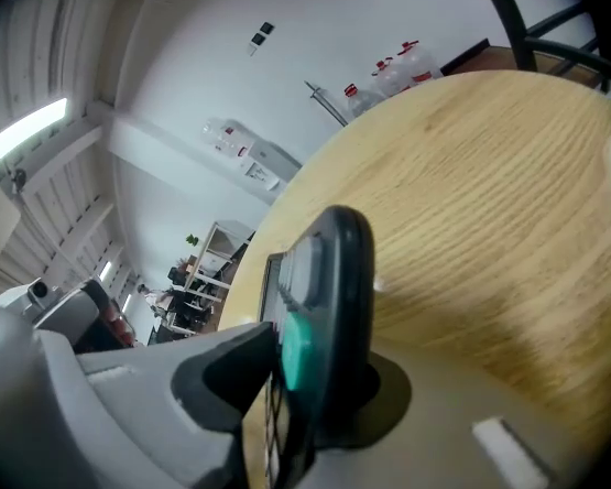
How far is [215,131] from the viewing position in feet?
3.786

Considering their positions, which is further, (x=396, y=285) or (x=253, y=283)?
(x=253, y=283)

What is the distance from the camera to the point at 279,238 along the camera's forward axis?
0.259 meters

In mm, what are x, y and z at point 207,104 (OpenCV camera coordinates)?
(-893, -1329, 1117)

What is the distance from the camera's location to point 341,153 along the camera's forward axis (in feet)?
0.734

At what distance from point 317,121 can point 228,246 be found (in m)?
2.489

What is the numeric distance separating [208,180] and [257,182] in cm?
57.8

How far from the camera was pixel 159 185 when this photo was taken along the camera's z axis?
174.5cm

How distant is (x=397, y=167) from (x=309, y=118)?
161.2cm

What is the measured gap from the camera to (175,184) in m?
1.563

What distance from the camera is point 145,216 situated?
2149 millimetres

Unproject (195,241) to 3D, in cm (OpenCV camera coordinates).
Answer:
(-183.5, -4.4, 242.8)

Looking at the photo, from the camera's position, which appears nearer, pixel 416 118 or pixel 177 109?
pixel 416 118

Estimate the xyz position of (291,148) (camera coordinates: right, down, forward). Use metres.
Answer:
(-0.133, -0.980, 1.540)

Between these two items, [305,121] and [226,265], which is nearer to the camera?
[305,121]

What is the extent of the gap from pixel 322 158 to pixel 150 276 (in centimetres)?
642.3

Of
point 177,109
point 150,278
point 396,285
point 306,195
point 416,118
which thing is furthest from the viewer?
point 150,278

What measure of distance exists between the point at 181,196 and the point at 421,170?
8.757 ft

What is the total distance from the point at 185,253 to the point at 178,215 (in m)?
1.196

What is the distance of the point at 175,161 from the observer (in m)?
1.354

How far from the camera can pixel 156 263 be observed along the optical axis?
337.9 centimetres

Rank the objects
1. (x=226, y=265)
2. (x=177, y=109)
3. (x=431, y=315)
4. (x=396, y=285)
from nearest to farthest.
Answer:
1. (x=431, y=315)
2. (x=396, y=285)
3. (x=177, y=109)
4. (x=226, y=265)

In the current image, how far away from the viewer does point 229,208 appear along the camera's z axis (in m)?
1.900
